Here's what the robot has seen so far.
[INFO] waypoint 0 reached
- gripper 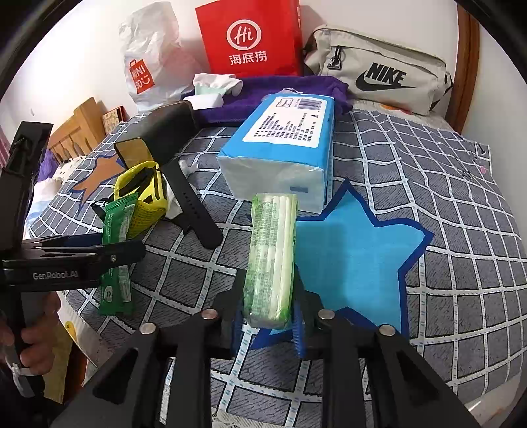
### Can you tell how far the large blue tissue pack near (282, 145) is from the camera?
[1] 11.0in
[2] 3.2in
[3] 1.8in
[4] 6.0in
[4]

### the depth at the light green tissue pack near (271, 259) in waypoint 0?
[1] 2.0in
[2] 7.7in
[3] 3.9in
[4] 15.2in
[3]

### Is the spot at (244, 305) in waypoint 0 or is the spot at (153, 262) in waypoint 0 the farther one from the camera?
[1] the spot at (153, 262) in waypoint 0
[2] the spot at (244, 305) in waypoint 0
[1]

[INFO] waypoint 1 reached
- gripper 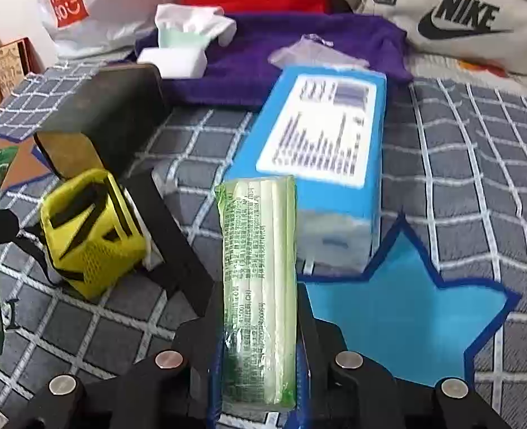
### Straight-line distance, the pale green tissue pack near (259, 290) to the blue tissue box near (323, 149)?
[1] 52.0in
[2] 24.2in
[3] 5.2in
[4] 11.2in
[3]

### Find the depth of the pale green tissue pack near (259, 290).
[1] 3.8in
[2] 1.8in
[1]

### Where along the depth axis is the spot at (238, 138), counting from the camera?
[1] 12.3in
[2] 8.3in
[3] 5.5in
[1]

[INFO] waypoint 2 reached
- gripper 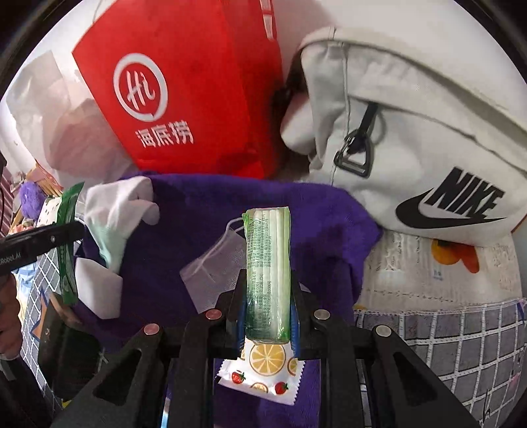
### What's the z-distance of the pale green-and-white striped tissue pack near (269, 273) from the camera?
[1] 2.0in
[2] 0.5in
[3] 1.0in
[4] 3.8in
[4]

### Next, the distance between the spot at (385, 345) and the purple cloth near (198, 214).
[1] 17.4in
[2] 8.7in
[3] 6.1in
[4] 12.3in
[2]

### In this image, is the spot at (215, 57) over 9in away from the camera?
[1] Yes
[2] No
[2]

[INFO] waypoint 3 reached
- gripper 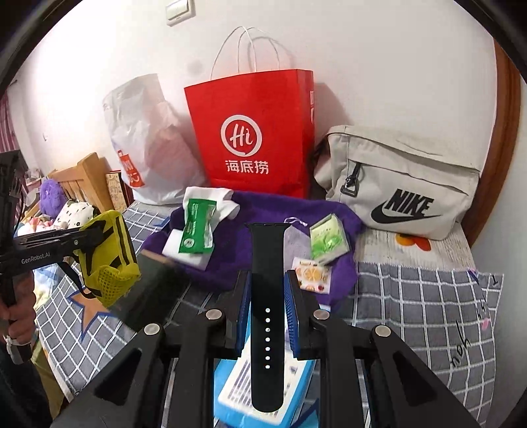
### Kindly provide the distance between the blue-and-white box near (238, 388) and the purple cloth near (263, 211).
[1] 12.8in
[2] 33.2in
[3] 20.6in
[1]

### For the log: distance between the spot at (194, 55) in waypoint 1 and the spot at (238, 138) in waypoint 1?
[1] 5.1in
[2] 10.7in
[1]

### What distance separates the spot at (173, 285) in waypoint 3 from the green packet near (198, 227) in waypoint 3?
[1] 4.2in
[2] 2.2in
[1]

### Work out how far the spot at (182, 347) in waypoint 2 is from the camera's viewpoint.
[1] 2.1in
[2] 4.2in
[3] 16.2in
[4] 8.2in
[1]

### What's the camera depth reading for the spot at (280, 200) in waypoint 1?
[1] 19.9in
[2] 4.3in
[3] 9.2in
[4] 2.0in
[2]

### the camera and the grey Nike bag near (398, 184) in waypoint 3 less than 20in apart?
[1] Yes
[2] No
[1]

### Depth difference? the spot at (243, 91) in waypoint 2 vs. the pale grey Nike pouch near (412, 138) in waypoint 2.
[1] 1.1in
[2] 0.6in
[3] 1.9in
[1]

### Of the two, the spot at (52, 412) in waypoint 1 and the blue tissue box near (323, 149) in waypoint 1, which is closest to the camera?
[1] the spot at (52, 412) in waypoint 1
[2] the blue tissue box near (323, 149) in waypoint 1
[1]

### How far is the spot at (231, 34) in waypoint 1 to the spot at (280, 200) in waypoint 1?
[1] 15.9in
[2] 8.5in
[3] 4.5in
[1]

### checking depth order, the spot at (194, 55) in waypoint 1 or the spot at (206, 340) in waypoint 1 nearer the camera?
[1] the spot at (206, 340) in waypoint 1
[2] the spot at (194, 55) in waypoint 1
[1]

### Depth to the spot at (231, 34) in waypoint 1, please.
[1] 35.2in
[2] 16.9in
[2]

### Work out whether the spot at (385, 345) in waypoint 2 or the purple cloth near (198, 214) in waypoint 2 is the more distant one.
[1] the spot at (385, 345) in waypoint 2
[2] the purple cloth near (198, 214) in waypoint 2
[2]

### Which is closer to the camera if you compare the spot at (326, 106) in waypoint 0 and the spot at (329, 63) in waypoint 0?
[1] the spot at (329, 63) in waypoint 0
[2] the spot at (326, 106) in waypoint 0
[2]

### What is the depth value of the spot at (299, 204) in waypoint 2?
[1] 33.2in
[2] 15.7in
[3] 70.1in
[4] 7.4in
[4]

